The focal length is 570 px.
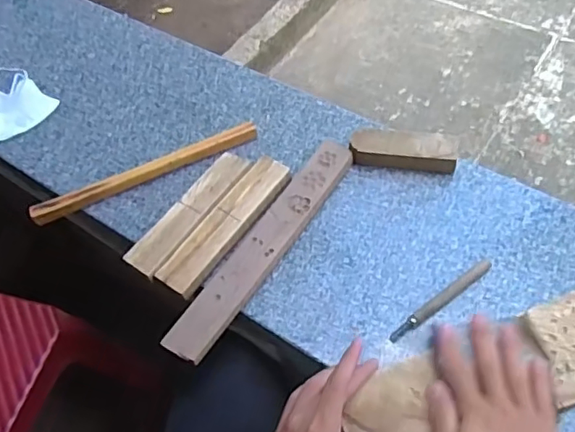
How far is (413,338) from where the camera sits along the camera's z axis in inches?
22.22

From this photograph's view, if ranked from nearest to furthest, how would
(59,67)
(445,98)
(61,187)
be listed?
(61,187) → (59,67) → (445,98)

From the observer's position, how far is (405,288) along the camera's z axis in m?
0.597

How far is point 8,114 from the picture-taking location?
79.5 cm

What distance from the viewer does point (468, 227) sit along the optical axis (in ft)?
2.062

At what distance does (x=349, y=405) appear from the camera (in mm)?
521

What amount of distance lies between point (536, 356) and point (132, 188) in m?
0.484

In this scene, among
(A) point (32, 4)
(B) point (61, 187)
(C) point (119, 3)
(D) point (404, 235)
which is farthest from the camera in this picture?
(C) point (119, 3)

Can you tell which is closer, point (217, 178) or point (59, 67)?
point (217, 178)

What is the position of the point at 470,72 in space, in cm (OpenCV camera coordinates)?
(61.3, -48.2, 192.6)

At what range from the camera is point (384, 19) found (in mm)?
2116

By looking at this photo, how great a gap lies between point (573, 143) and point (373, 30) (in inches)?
31.27

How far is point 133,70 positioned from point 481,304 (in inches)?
22.29

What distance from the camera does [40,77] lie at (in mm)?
831

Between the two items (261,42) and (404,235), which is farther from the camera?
(261,42)

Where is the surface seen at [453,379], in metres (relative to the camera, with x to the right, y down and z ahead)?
(0.147, 0.144, 0.507)

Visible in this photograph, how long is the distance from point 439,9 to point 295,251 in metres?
1.812

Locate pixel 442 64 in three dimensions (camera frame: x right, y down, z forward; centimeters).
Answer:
(52.8, -51.6, 196.3)

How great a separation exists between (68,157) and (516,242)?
1.818ft

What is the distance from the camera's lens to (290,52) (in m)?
2.047

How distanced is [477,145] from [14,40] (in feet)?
4.364

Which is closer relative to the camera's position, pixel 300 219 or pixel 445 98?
pixel 300 219

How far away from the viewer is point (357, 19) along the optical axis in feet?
6.929
